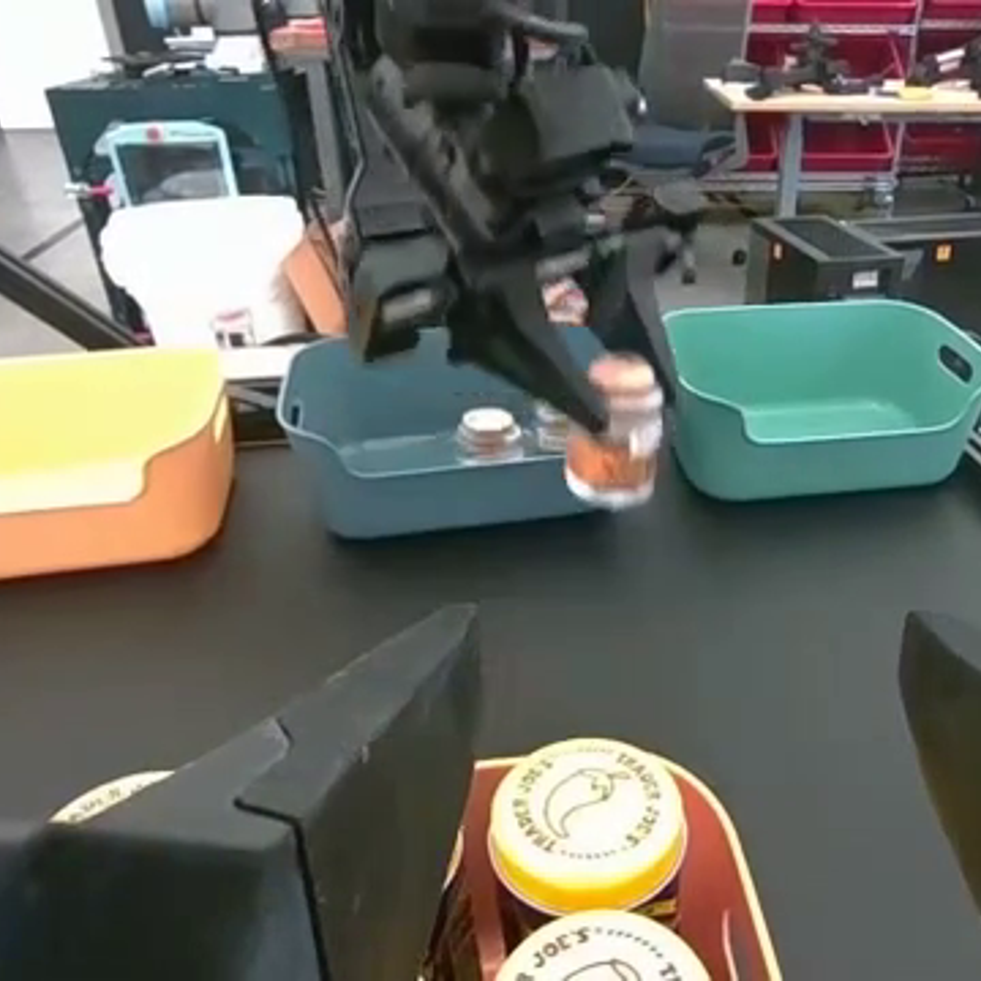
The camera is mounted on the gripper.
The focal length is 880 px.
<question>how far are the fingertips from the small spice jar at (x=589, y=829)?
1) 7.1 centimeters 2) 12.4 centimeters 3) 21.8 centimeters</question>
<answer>2) 12.4 centimeters</answer>
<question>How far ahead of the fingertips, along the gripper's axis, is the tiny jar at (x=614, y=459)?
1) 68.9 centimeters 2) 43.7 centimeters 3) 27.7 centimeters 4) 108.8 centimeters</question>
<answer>3) 27.7 centimeters</answer>
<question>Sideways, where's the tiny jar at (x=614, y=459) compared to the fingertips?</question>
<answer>1.1 centimeters to the left</answer>
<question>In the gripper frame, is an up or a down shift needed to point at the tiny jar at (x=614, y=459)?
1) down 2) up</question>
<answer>1) down</answer>
